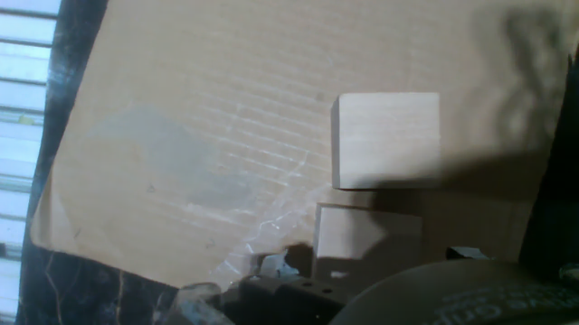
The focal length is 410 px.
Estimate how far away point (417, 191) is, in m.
0.254
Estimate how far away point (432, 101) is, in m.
0.207
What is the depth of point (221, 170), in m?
0.257
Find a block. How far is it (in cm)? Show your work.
Pixel: (384, 122)
Edge pixels: (385, 93), (385, 187)
Span in the image = 187 − 93 = 94 px
True span ≈ 4.8 cm
Depth = focal length × true span ÷ span in the image = 410 × 4.8 ÷ 94 = 20.9 cm
